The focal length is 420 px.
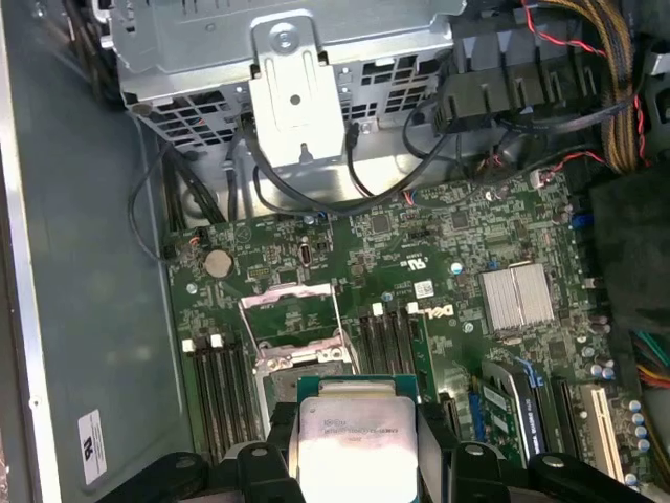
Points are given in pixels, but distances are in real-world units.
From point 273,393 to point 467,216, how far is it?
0.628 ft

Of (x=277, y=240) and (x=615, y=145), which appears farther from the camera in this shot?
(x=277, y=240)

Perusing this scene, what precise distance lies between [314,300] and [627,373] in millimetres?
223

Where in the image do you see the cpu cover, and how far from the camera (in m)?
[268, 297], 0.258 m

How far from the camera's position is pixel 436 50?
0.240 metres

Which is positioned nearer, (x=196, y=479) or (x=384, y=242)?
(x=196, y=479)

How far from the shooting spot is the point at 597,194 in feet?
0.898

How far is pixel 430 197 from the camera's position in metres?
0.309

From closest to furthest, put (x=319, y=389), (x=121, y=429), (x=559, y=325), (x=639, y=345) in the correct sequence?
(x=319, y=389) → (x=121, y=429) → (x=639, y=345) → (x=559, y=325)

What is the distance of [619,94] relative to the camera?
0.746 feet

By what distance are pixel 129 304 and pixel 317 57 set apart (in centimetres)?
18.3

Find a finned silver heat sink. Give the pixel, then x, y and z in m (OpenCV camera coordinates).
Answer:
(515, 297), at (0.130, 0.029, 0.293)

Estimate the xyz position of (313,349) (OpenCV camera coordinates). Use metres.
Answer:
(-0.013, 0.066, 0.293)

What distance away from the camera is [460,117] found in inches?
9.39

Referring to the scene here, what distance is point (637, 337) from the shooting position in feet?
0.883

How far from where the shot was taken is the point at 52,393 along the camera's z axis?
0.161m

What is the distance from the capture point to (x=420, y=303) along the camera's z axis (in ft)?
0.997

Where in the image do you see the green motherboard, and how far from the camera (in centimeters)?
(419, 246), 30.7 centimeters

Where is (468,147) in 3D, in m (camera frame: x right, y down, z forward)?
(0.103, -0.082, 0.313)

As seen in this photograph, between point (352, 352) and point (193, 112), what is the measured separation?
0.638 feet
